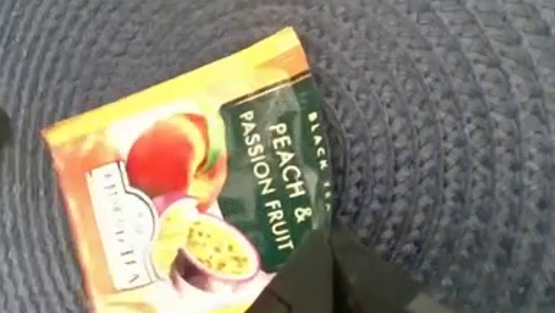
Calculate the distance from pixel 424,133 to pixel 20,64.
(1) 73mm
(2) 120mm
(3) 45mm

(2)

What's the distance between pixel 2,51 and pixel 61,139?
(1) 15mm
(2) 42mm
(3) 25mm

(2)

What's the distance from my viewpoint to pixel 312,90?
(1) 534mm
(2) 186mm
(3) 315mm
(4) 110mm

(4)

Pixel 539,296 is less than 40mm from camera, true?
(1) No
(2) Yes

(1)

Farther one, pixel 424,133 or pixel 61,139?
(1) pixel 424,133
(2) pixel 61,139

(2)

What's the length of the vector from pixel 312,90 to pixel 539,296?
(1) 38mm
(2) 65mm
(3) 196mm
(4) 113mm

(2)

